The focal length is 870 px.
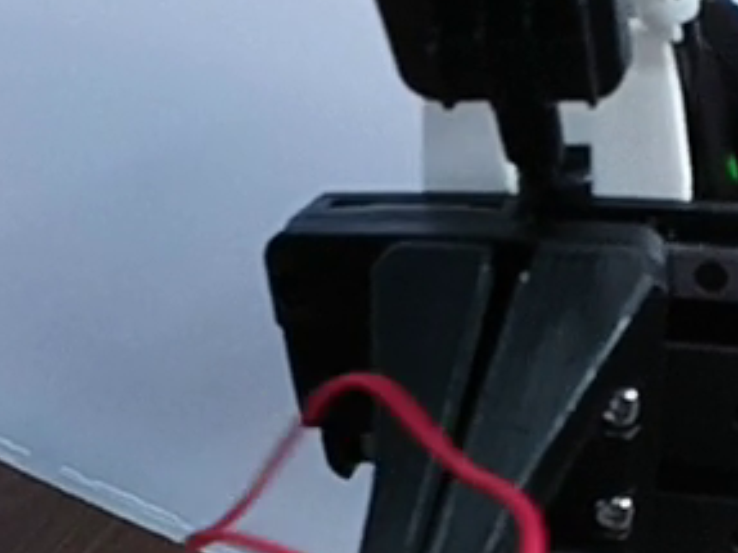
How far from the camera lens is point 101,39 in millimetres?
584

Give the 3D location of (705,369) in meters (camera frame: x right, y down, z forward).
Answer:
(0.058, 0.015, 0.141)

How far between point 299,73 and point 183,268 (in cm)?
15.8

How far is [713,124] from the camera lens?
210 mm

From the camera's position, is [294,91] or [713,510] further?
[294,91]

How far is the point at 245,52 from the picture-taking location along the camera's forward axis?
56.4cm

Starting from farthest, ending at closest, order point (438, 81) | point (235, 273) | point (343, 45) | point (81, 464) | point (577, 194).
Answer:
point (81, 464) → point (235, 273) → point (343, 45) → point (577, 194) → point (438, 81)

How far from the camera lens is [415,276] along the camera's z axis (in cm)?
13.5

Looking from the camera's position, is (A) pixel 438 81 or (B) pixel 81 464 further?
(B) pixel 81 464

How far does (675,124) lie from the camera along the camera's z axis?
14.6 cm

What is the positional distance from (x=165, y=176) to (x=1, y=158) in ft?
0.466

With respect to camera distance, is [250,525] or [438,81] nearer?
[438,81]

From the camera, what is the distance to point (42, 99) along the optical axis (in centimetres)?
60.1

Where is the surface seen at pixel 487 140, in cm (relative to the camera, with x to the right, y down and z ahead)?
(2.2, -2.5, 15.7)

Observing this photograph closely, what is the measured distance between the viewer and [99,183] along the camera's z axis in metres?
0.602

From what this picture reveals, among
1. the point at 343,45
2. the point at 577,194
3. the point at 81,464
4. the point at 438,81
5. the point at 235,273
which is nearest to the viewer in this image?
the point at 438,81

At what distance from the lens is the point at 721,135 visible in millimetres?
211

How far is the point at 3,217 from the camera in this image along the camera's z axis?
0.625 metres

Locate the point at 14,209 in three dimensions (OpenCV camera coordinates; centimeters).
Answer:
(-26.9, -5.5, 62.2)

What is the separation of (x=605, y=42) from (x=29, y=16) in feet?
1.902

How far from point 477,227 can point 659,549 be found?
6.9cm

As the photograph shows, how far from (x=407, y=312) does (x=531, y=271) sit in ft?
0.064

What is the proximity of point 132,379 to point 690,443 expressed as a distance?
1.748ft
